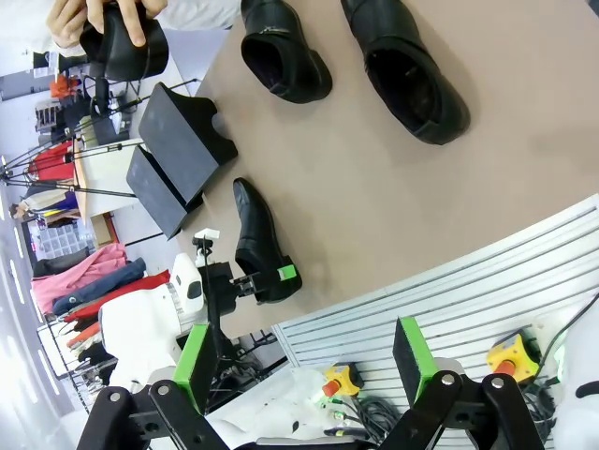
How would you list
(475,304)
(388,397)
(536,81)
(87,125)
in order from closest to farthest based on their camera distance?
(536,81) < (475,304) < (388,397) < (87,125)

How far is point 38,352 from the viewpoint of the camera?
4.010 metres

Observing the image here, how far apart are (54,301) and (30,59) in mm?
5512

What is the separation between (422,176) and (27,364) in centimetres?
582.3

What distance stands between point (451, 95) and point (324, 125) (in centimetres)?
25.0

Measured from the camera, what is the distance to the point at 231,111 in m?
0.693

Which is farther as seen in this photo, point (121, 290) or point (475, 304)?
point (121, 290)

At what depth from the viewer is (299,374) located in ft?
3.376

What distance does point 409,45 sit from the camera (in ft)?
1.014

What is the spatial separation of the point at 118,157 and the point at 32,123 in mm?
3890

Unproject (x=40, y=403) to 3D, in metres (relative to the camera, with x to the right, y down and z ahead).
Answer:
(-3.943, 2.635, 3.641)

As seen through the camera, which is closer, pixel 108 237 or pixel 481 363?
pixel 481 363

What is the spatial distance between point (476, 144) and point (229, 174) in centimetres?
55.3

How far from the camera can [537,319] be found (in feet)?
1.558

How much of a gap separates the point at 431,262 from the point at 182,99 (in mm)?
599

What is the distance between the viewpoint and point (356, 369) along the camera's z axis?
865 mm

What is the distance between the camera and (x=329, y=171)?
0.556 m

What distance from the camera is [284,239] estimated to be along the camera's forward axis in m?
0.700

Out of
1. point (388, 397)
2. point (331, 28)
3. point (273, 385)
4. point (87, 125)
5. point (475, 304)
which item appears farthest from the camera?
point (87, 125)

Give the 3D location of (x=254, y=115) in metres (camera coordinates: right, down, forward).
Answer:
(-0.085, -0.231, 0.646)

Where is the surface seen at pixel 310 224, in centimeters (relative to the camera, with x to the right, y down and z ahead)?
(2.5, -1.4, 63.0)

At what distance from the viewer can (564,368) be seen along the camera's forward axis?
1.291 ft
